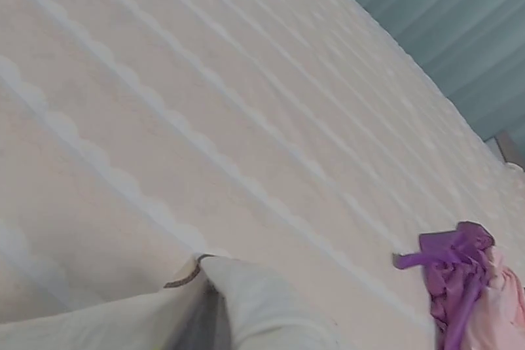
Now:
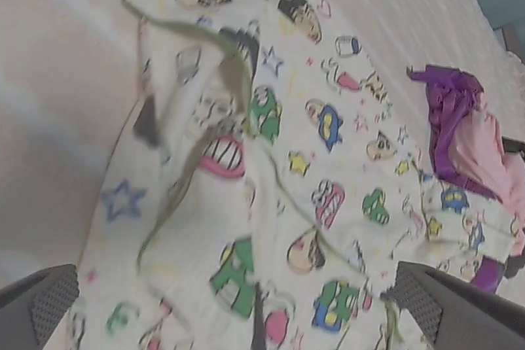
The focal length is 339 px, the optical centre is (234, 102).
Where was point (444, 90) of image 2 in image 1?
[446, 270]
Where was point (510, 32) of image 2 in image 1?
[504, 139]
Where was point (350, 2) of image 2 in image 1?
[300, 190]
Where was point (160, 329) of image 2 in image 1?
out of view
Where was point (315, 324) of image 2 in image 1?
out of view
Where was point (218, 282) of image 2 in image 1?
out of view
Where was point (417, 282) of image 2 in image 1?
on the gripper
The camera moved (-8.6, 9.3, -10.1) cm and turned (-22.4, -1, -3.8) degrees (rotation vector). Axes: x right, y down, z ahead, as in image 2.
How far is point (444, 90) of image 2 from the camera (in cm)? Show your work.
Match in image 1: (446, 270)
Lens distortion: too large to triangulate
Depth ≈ 49.6 cm
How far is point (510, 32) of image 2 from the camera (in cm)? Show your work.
Match in image 1: (504, 139)
Lens distortion: too large to triangulate
Depth ≈ 142.9 cm
